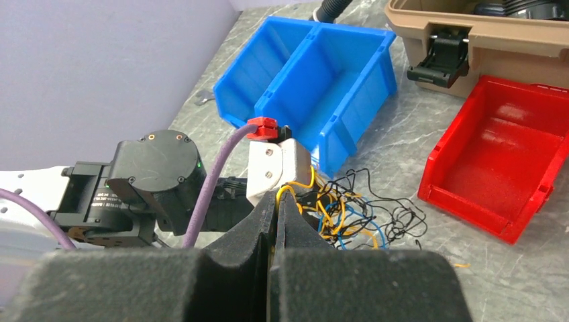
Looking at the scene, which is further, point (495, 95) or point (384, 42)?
point (384, 42)

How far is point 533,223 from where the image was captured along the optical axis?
0.356 meters

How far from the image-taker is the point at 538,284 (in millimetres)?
330

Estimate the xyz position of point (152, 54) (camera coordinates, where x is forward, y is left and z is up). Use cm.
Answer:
(78.4, 37.2, 28.6)

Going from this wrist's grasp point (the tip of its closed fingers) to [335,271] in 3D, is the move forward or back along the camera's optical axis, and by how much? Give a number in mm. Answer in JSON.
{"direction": "back", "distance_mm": 118}

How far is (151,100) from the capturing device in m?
0.809

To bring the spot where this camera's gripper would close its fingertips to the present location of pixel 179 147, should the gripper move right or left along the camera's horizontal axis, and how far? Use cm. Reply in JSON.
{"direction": "left", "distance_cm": 8.0}

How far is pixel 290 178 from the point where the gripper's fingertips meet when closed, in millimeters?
58

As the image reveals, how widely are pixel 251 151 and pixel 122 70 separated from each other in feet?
2.205

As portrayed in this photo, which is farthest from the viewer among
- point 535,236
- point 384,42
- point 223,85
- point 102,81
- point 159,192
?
point 102,81

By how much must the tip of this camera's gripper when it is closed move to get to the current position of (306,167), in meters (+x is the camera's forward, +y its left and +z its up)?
(0.078, -0.019, 0.013)

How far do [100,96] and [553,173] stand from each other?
0.861 m

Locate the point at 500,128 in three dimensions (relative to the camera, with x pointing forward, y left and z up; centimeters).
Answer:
(41.8, -30.6, 4.5)

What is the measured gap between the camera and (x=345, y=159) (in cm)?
51.6

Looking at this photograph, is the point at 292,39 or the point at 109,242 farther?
the point at 292,39

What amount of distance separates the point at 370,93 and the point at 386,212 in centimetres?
19.3

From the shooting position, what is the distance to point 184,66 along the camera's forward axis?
0.867 m

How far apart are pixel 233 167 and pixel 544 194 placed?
0.511 metres

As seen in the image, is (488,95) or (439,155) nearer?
(439,155)

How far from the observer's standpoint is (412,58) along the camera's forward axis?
44.4cm

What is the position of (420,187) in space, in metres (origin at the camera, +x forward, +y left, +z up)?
(0.395, -0.178, -0.038)

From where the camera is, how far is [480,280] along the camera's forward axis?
1.164 feet

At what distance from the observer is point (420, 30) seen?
35.1 centimetres

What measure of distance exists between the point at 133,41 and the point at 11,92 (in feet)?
0.916

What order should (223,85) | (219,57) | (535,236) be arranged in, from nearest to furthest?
(535,236), (223,85), (219,57)

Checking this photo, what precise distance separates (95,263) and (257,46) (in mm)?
649

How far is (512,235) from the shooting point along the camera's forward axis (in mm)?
329
